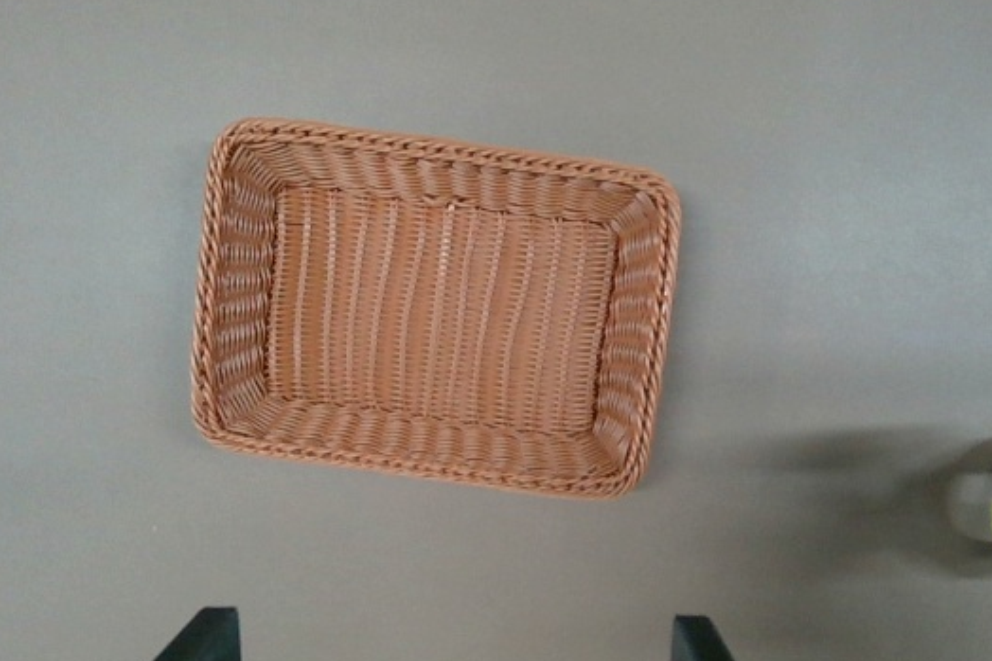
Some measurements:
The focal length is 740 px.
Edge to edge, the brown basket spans 9.6 in.
